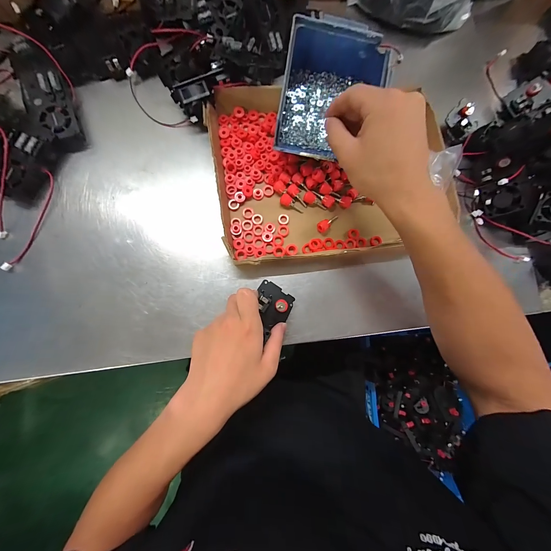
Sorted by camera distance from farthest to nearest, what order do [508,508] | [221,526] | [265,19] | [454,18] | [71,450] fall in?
[71,450] → [454,18] → [265,19] → [221,526] → [508,508]

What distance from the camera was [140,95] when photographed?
0.339m

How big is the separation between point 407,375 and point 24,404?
1.511 meters

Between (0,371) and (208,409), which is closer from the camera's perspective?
(208,409)

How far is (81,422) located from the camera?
41.33 inches

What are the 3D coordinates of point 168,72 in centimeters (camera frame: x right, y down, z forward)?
(-13.6, -25.8, 30.1)

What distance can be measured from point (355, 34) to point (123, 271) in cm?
40.2

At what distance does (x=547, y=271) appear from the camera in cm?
36.2

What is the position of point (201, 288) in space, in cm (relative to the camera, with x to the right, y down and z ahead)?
(-10.0, 1.7, 31.9)

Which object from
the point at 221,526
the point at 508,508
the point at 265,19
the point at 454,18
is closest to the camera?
the point at 508,508

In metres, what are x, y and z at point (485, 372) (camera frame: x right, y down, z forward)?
(0.206, 0.095, 0.232)

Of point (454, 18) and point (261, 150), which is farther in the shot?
point (454, 18)

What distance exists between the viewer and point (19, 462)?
3.175 feet

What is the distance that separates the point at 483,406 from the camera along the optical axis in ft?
0.804

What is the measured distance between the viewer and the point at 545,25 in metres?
0.440

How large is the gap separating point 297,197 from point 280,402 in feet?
1.020

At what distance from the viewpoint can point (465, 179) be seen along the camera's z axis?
1.214 feet

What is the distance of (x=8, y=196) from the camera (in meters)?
0.290

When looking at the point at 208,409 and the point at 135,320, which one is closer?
the point at 208,409

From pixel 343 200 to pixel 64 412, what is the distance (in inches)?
55.53

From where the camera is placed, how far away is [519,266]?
368mm

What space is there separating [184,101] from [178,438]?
381 mm

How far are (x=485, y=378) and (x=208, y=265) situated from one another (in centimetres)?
33.3
